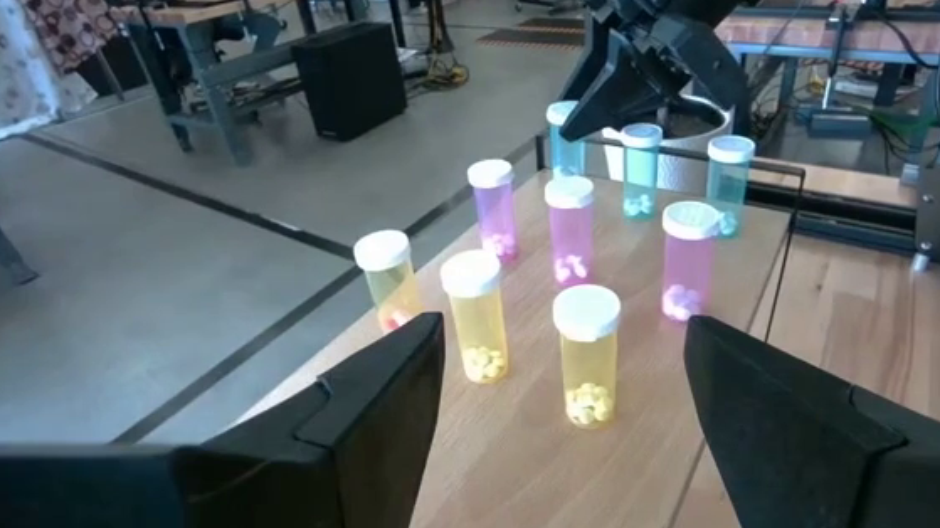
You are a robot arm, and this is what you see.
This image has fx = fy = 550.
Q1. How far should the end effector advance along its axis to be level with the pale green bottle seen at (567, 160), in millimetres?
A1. 305

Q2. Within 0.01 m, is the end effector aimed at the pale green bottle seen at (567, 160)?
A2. no

